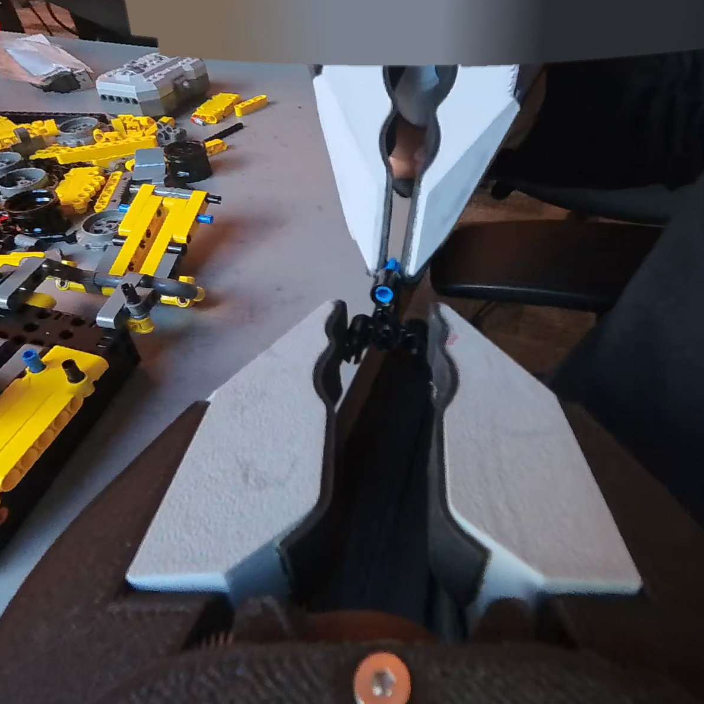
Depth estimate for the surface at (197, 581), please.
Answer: 65 mm.
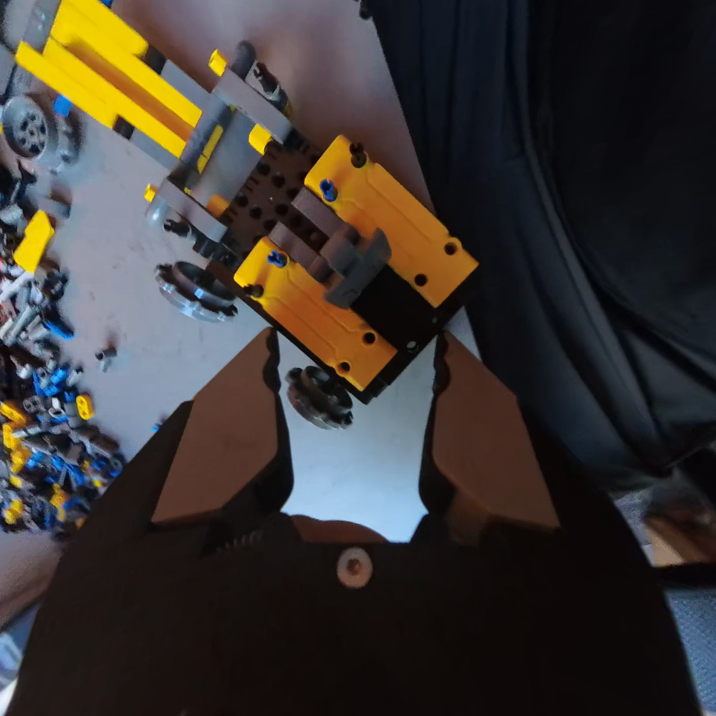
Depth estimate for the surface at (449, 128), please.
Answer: 206 mm.
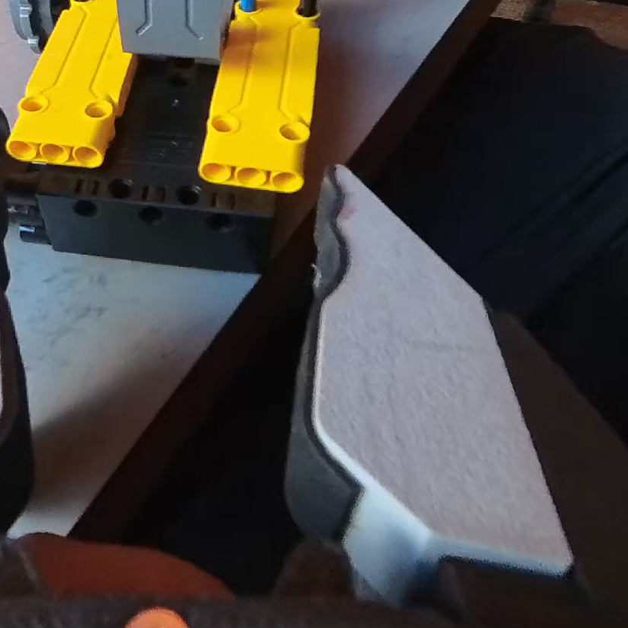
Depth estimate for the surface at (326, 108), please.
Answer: 194 mm.
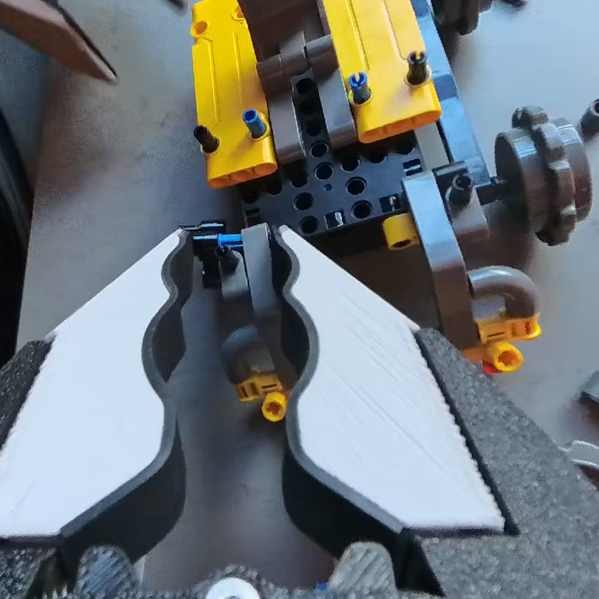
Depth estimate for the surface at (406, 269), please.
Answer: 173 mm.
